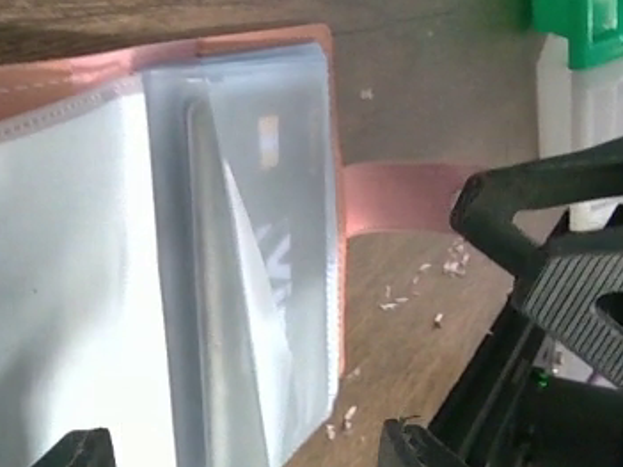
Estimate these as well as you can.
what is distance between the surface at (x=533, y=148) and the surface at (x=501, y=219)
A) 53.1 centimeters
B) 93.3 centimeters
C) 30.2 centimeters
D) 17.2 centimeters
C)

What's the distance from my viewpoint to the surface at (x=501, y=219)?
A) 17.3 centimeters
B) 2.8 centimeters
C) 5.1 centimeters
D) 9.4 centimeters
A)

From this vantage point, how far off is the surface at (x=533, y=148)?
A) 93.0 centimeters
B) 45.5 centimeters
B)

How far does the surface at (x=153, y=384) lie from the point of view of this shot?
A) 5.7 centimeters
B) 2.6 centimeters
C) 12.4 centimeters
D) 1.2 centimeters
C)

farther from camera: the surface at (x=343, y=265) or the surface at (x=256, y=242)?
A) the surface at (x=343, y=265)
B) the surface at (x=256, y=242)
A)

